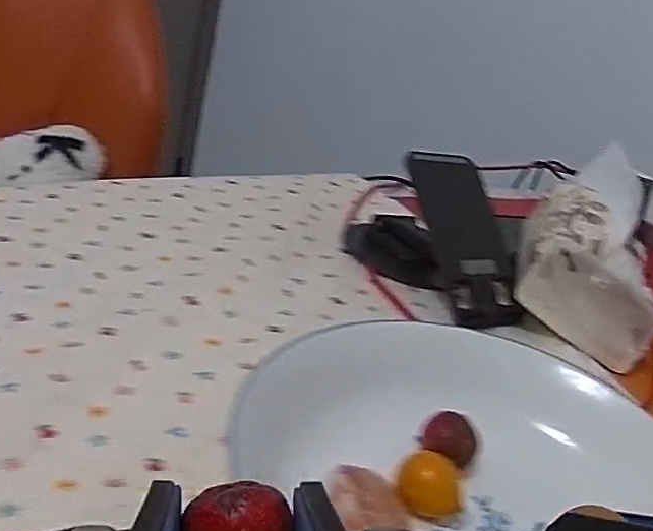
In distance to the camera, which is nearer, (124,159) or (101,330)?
(101,330)

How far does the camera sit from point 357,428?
307 millimetres

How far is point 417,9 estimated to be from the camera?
4.056 ft

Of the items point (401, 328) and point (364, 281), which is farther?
point (364, 281)

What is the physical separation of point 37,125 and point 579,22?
2.381 feet

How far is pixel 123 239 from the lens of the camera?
0.445 meters

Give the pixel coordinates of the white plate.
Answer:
(534, 373)

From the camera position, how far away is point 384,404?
322 mm

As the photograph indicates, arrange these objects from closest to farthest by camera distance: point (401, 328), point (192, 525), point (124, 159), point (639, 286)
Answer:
point (192, 525) → point (401, 328) → point (639, 286) → point (124, 159)

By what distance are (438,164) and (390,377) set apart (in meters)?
0.193

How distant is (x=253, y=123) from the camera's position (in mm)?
1675

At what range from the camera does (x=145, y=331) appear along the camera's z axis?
35.6 cm

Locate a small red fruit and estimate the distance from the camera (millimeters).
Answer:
(238,530), 135 millimeters

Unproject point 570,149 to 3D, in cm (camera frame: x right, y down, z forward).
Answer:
(34.4, -16.6, 102.1)

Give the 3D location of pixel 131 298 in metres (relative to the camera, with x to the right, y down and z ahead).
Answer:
(-0.100, 0.016, 0.380)

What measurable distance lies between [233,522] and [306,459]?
14.5 cm

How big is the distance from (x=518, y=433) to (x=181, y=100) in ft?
5.426

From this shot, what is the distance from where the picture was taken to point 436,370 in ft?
1.109

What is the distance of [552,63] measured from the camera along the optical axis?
1.029 meters
